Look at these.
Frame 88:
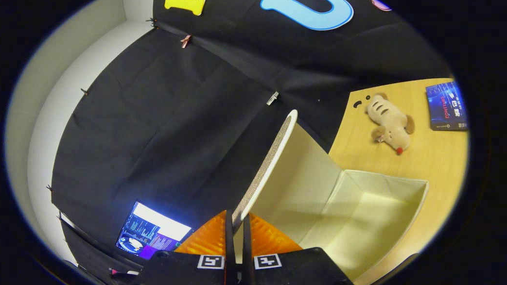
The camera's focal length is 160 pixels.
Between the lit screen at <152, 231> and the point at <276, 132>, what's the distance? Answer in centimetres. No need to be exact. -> 97 cm or so.
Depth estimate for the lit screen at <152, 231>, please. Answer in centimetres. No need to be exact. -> I'd say 58 cm.
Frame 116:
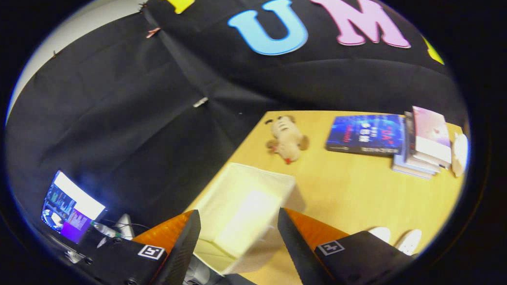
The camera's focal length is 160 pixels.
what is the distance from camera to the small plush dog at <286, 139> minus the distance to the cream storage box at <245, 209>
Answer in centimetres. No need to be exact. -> It's 11 cm farther away.
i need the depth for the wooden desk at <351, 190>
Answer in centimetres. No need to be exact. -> It's 37 cm away.
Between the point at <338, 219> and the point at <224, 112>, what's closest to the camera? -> That would be the point at <338, 219>.
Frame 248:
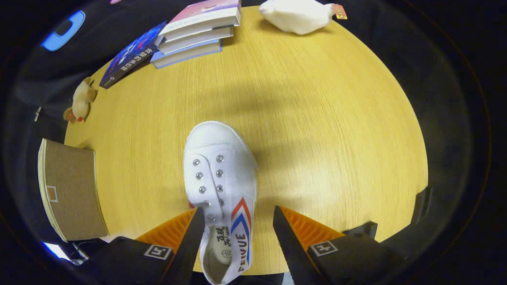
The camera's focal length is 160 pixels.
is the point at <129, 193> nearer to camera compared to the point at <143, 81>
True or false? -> true
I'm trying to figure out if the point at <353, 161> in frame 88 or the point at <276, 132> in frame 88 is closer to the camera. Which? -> the point at <353, 161> in frame 88
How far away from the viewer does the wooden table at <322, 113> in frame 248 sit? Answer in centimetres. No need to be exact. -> The depth is 21 cm.
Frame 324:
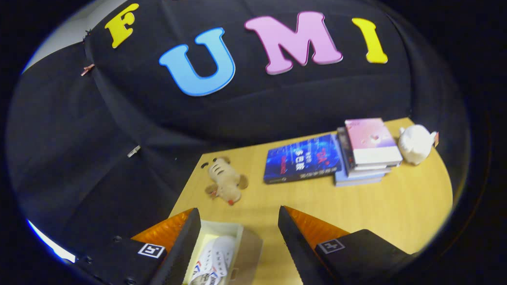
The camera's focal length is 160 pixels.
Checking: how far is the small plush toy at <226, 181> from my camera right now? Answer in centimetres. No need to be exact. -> Roughly 56 cm from the viewpoint.
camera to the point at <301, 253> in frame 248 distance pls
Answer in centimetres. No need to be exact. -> Looks like 7 cm.
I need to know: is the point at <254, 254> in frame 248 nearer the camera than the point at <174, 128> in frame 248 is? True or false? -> true
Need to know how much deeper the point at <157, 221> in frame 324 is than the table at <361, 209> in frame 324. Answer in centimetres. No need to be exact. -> 45 cm, approximately.
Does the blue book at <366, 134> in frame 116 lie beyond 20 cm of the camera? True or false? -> true
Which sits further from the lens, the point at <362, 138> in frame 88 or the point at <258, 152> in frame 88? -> The point at <258, 152> in frame 88 lies farther out.
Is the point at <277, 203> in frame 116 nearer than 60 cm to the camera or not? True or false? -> true
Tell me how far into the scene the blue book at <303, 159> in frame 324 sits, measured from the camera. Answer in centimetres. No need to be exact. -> About 53 cm from the camera.
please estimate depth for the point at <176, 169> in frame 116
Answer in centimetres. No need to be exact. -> Roughly 91 cm.
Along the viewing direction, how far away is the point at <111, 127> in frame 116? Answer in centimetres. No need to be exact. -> Estimated at 62 cm.
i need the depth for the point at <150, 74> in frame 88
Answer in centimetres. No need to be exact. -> The camera is 73 cm from the point at <150, 74> in frame 88.
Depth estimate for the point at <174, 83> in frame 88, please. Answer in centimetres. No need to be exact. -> That's 78 cm.
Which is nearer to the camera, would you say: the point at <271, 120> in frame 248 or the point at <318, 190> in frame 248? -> That's the point at <318, 190> in frame 248.
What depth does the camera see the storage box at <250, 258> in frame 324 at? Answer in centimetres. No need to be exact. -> 27 cm from the camera.
